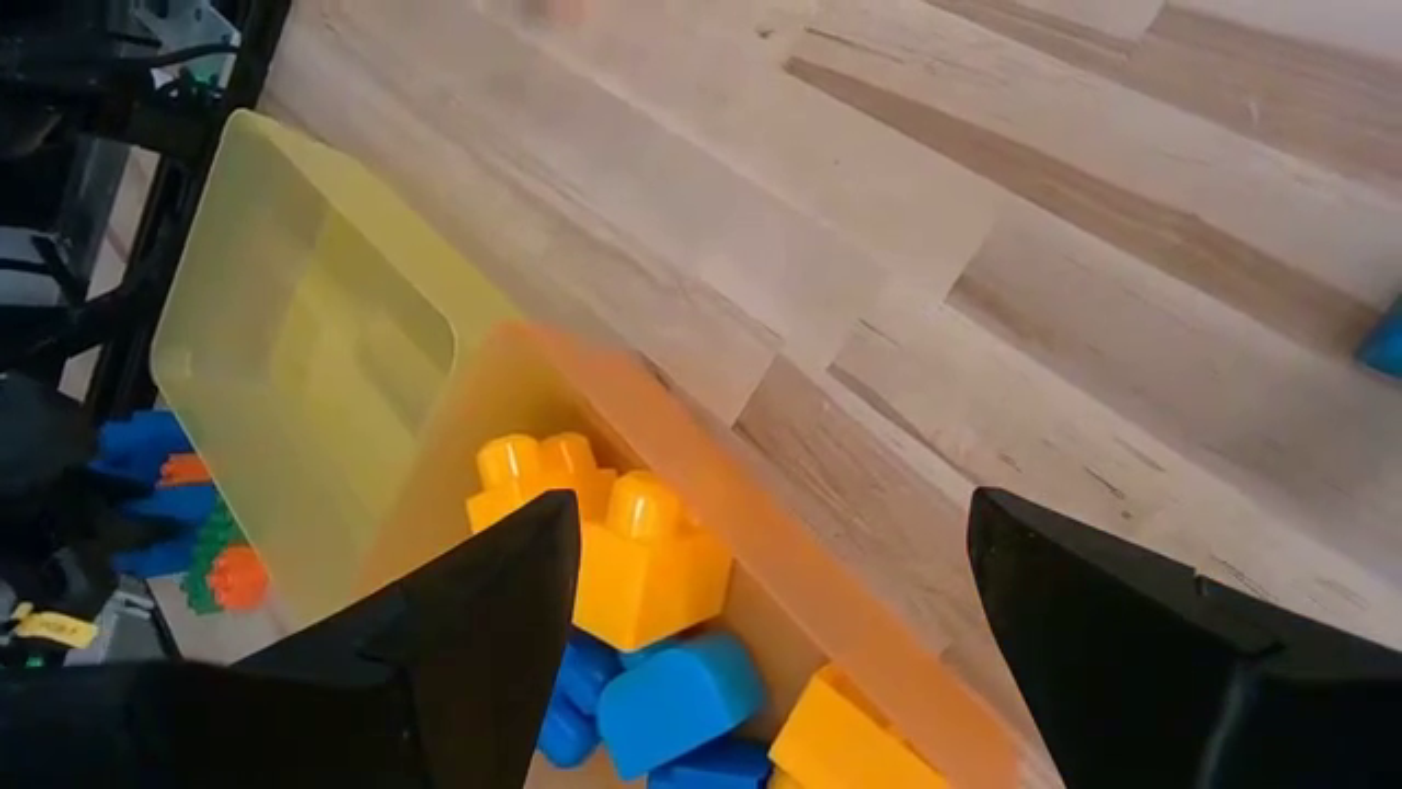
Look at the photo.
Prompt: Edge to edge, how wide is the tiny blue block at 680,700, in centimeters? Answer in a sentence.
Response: In reality, the tiny blue block at 680,700 is 3.6 cm wide.

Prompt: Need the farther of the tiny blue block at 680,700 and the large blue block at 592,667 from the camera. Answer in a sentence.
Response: Of the pair the tiny blue block at 680,700 and the large blue block at 592,667, the one farther out is the large blue block.

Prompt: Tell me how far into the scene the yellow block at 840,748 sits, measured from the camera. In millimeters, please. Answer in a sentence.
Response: The range from the camera to the yellow block at 840,748 is 236 mm.

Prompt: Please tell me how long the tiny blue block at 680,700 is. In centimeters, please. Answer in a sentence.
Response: In real life, the tiny blue block at 680,700 is about 6.8 cm long.

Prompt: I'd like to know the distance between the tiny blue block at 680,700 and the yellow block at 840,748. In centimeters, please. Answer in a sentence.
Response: The Euclidean distance from the tiny blue block at 680,700 to the yellow block at 840,748 measures 6.1 cm.

